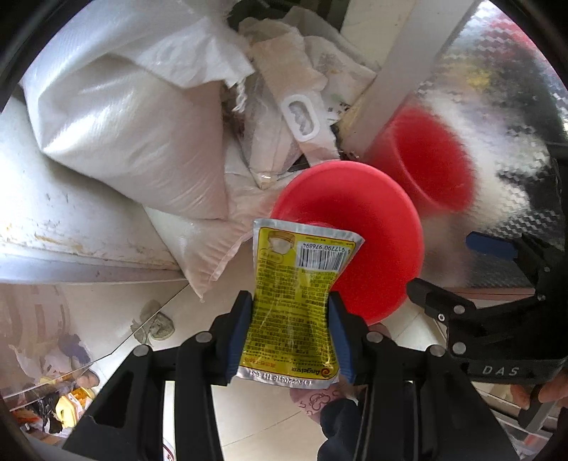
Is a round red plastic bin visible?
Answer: yes
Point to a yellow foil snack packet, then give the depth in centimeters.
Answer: [295, 309], 10.6 centimetres
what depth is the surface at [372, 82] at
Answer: 18.3 centimetres
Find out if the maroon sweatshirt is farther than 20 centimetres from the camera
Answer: maroon sweatshirt not found
